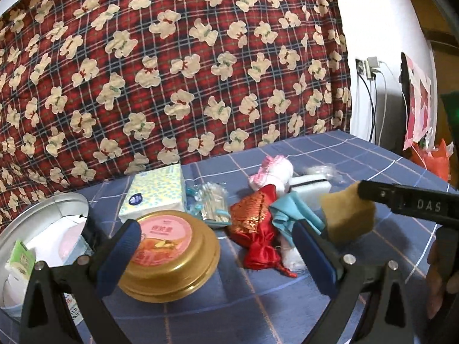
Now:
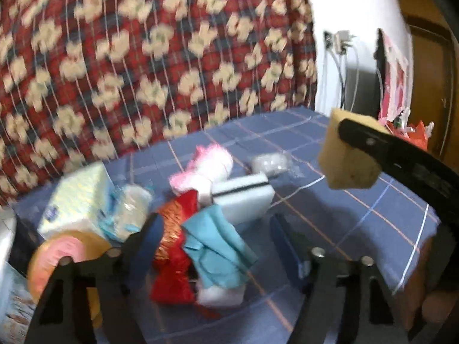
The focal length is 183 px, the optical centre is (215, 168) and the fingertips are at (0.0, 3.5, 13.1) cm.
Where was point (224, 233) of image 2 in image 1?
[302, 210]
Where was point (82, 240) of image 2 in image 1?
[183, 216]
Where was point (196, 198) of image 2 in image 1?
[275, 190]
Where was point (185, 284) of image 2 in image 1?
[272, 250]
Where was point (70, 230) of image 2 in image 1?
[165, 210]
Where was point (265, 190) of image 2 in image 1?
[325, 184]
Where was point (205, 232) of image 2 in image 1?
[290, 208]
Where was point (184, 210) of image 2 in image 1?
[268, 197]
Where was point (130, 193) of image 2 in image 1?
[211, 187]
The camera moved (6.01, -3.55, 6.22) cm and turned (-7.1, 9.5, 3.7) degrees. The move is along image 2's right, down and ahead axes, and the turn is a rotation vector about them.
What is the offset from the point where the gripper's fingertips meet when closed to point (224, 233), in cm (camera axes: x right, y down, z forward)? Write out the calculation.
Match in image 1: (302, 210)
Lens distortion: significant, but it mostly cancels in the depth
Without the rotation = (302, 210) rotated by (7.1, -9.5, -3.7) degrees = (268, 181)
Disparity in y = 181 − 233 = -52 px
Pixels from centre = 181 − 168 = 13 px
Depth = (focal length × move down − pixels from centre × move ahead) / disparity = (183 × (-3.55) − 13 × 6.22) / (-52) = (-649.65 − 80.86) / (-52) = -730.51 / (-52) = 14.0 cm
Right of the camera ≈ 0.7 cm
Down from the camera ≈ 5.2 cm
Offset = (right, down, depth) − fingertips = (0.7, 5.2, 14.0) − (0.0, 3.5, 13.1) = (0.7, 1.7, 0.9) cm
Is that point where the fingertips would close? no
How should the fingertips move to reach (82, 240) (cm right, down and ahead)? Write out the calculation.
Match in image 1: (183, 216)
Lens distortion: too large to triangulate
Depth by eye ≈ 12.9 cm
Right of the camera ≈ -12.7 cm
Down from the camera ≈ 6.8 cm
Offset = (right, down, depth) − fingertips = (-12.7, 6.8, 12.9) − (0.0, 3.5, 13.1) = (-12.7, 3.3, -0.2) cm
Is that point where the fingertips would close? no
